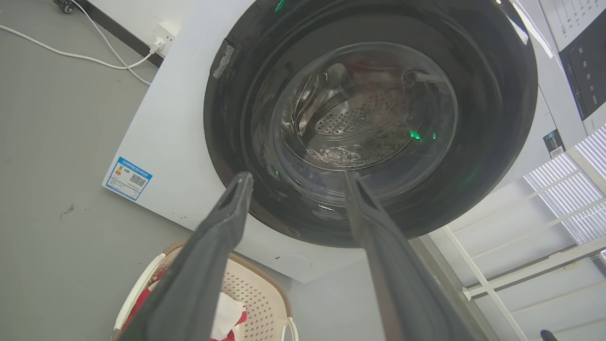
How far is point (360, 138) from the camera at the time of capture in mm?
469

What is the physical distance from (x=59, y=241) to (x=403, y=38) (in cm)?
69.1

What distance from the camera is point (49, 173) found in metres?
0.474

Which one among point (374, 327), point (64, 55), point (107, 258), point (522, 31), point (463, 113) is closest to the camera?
point (522, 31)

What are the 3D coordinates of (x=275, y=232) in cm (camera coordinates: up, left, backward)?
(-17.3, 6.6, -58.1)

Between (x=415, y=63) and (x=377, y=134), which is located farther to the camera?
(x=377, y=134)

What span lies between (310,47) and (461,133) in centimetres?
27.7

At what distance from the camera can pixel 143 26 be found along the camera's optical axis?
85.4 cm

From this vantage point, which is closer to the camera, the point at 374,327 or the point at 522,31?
the point at 522,31

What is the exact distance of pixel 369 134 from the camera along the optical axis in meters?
0.460

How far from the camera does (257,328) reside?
521 millimetres

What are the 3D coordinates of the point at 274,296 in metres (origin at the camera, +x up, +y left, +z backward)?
(-0.303, 0.063, -0.525)

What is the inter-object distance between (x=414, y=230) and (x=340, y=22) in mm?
414

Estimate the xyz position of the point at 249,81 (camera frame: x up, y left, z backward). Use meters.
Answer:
(0.118, 0.075, -0.332)

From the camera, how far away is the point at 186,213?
55.1 centimetres

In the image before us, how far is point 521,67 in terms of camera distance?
29.2 centimetres

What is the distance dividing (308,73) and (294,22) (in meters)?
0.083

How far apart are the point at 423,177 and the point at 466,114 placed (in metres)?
0.133

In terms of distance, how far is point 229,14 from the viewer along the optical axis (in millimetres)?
297

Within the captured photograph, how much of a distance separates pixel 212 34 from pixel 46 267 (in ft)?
1.642

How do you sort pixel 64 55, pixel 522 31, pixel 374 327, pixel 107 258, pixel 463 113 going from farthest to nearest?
pixel 374 327
pixel 64 55
pixel 107 258
pixel 463 113
pixel 522 31

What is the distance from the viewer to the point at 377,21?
0.954 ft

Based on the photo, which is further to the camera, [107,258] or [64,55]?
[64,55]
